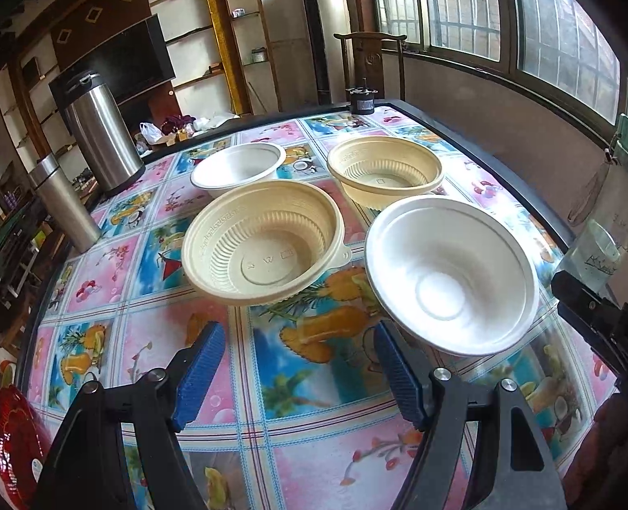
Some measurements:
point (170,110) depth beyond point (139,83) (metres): 0.37
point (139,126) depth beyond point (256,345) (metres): 1.52
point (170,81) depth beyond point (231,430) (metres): 1.40
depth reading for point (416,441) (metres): 0.13
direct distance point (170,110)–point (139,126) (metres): 0.34
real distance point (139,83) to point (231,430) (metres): 2.46
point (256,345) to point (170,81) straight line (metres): 2.41
